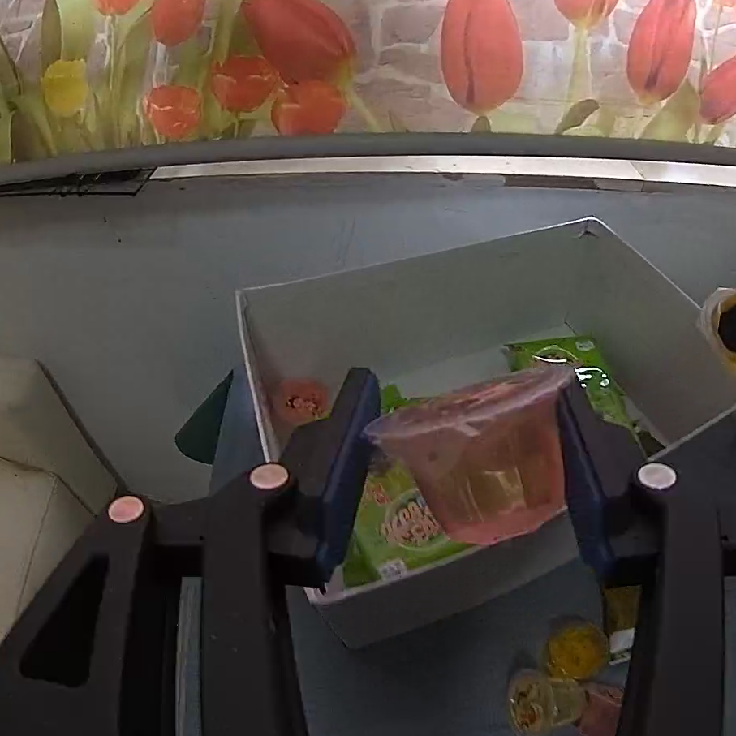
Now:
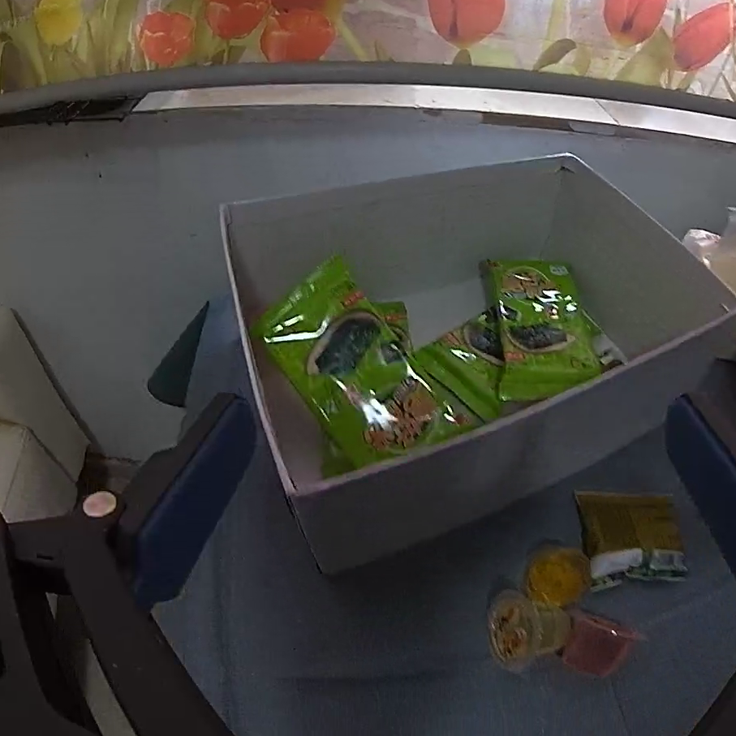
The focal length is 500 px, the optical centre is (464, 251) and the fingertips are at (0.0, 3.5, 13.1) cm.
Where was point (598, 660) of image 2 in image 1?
[611, 729]
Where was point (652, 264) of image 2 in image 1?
[679, 337]
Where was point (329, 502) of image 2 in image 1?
[350, 605]
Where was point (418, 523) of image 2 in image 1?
[439, 609]
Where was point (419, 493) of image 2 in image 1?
[439, 591]
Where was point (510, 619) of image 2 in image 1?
[528, 695]
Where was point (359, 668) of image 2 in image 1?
out of view
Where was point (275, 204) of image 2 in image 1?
[292, 288]
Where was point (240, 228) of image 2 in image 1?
[257, 311]
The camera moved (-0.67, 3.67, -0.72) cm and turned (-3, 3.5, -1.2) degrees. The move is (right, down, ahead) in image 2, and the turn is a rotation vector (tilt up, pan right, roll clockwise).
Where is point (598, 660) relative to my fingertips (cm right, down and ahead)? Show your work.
Match in image 1: (611, 729)
Lens distortion: too large to triangulate
Depth by eye ~ 19.2 cm
Right of the camera ~ 7.1 cm
Down from the camera ~ 21.7 cm
From the fingertips = (right, down, depth) - fingertips = (7.1, 21.7, 19.2) - (0.0, 3.5, 13.1) = (7.1, 18.2, 6.1) cm
Would the fingertips close on that exact spot? no
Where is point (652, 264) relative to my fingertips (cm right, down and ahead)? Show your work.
Match in image 1: (679, 337)
Lens distortion: too large to triangulate
Depth by eye ~ 35.5 cm
Right of the camera ~ 14.1 cm
Down from the camera ~ 1.0 cm
From the fingertips = (right, down, depth) - fingertips = (14.1, 1.0, 35.5) - (0.0, 3.5, 13.1) = (14.1, -2.5, 22.4) cm
Would the fingertips close on that exact spot? no
